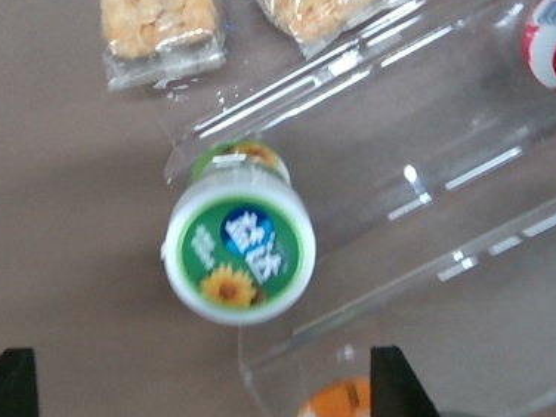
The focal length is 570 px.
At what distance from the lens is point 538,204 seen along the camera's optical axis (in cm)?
38.9

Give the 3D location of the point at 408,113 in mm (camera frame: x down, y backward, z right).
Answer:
(-61, -365, 83)

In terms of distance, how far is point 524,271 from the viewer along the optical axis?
379 millimetres

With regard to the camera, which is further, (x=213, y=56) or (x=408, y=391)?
(x=213, y=56)

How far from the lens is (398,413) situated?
0.386ft

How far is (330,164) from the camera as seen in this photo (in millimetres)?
372

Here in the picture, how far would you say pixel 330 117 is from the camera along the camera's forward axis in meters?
0.362

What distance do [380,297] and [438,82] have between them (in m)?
0.150

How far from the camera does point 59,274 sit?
0.386 metres

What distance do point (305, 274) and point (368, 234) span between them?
0.184 metres

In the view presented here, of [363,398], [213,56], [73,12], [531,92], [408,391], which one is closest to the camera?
[408,391]

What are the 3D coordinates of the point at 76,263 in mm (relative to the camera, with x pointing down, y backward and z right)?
(37, -385, -138)

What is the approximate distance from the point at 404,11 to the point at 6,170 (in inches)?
10.80

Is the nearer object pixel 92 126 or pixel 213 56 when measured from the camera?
pixel 213 56

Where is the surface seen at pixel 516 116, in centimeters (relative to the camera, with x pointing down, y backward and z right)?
(-6.0, -36.9, 15.3)

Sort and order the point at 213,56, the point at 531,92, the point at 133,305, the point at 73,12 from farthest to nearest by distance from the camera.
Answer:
the point at 133,305 > the point at 531,92 > the point at 73,12 > the point at 213,56

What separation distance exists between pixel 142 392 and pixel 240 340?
8.1cm

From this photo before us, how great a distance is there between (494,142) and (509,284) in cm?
9.2

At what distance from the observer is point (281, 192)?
205 millimetres

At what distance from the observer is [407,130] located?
36.8 cm

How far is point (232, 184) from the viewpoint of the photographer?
0.663 feet

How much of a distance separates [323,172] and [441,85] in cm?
9.3

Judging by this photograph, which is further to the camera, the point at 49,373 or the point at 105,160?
the point at 49,373
